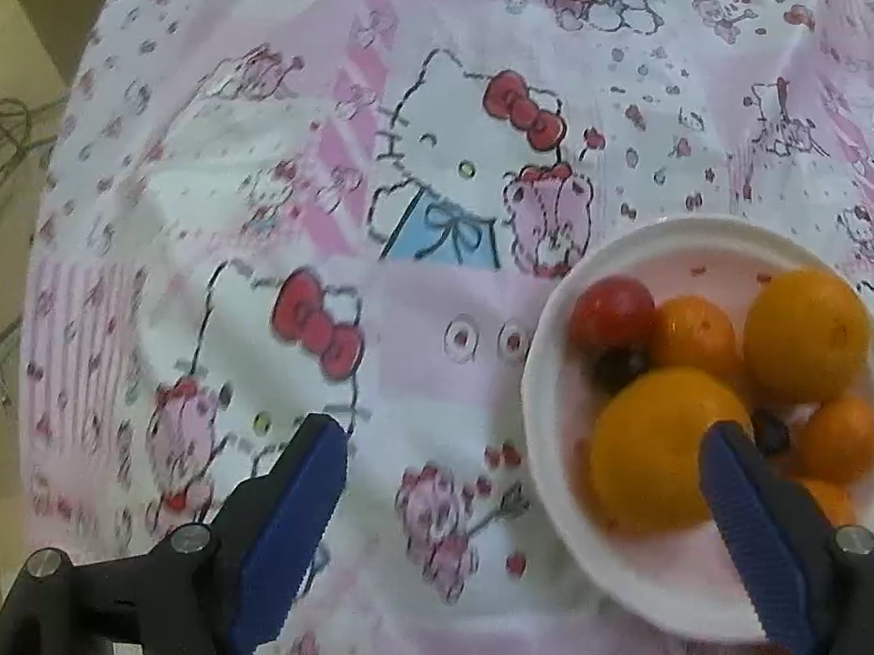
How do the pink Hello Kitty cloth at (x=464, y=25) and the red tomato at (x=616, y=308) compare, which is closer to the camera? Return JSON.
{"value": "red tomato"}

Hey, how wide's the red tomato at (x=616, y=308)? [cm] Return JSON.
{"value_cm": 3.5}

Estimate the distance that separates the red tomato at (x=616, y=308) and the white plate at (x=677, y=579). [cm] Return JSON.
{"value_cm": 11.6}

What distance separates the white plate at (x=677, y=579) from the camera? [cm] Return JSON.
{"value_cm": 19.9}

